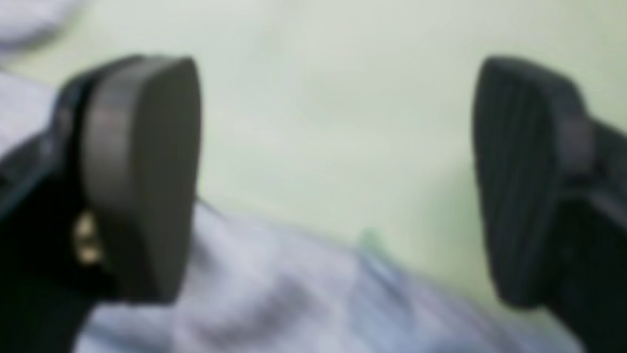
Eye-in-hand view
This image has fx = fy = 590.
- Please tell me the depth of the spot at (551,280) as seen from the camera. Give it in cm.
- 8.5 centimeters
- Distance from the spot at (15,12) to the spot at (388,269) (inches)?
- 7.7 inches
